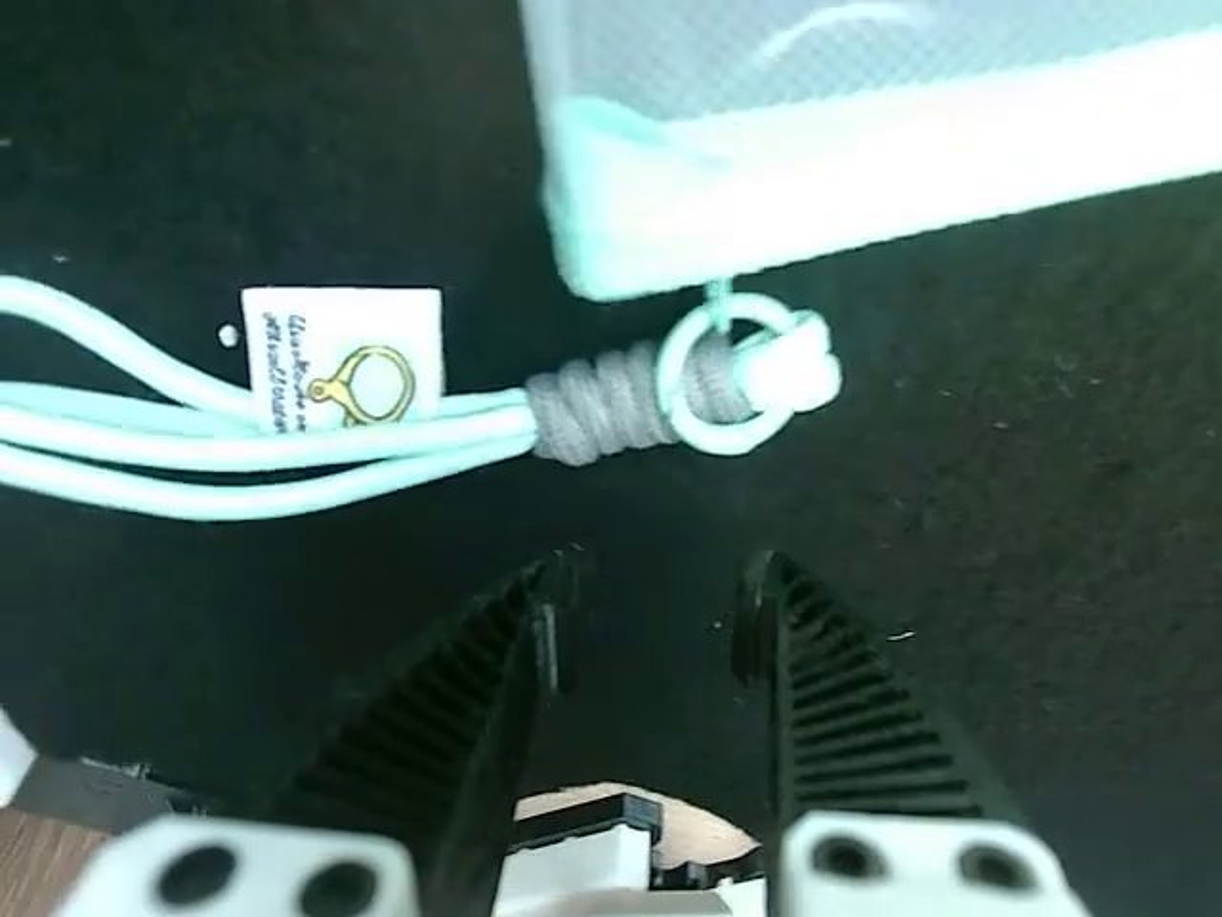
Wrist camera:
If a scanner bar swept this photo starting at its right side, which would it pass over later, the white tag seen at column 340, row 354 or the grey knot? the white tag
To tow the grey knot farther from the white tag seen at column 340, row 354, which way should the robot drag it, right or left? right
